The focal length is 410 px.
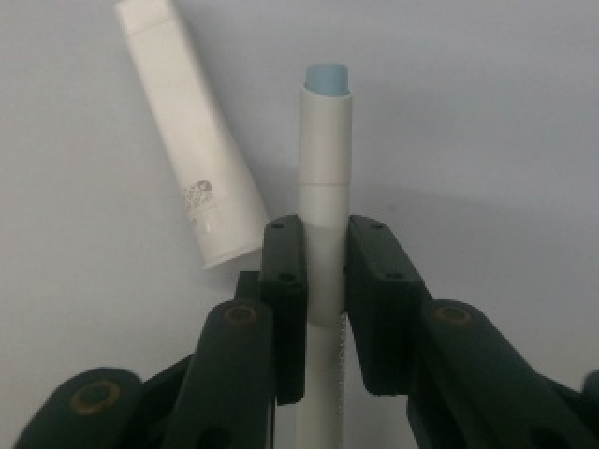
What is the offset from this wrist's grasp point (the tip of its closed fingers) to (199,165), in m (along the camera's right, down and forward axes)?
(-0.034, -0.024, 0.008)

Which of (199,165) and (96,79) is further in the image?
(96,79)

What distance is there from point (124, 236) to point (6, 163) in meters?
0.053

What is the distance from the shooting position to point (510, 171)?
0.144 metres

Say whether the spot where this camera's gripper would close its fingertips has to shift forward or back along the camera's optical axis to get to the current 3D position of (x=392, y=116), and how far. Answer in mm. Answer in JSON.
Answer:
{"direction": "forward", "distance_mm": 32}

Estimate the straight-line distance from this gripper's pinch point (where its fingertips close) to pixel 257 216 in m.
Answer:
0.021

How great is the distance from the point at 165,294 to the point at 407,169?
9.7 cm

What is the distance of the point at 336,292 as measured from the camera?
0.303 ft

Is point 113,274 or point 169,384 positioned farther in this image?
point 113,274

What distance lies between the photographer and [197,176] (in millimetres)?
120

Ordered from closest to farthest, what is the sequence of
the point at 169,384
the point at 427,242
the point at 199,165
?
the point at 169,384 < the point at 199,165 < the point at 427,242

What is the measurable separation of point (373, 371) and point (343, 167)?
4.0cm

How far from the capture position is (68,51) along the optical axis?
14.5cm

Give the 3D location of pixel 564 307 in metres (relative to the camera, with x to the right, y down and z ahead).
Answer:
(0.091, 0.029, 0.144)

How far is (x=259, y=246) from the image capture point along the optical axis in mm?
120

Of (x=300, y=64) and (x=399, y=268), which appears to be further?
(x=300, y=64)

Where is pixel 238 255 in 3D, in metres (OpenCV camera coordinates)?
(-0.018, 0.009, 0.119)

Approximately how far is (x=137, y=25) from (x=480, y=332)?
0.126 m

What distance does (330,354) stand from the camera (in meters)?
0.092

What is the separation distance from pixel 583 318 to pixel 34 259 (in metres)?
0.196

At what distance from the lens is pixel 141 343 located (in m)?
0.145

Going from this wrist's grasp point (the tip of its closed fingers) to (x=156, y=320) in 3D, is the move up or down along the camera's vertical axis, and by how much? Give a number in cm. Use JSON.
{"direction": "down", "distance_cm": 2.8}

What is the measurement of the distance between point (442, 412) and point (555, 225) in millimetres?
110

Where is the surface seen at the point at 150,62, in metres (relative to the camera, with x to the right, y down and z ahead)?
(-0.046, -0.050, 0.123)

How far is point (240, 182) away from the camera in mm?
122

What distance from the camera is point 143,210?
5.69 inches

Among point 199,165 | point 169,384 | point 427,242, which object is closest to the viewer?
point 169,384
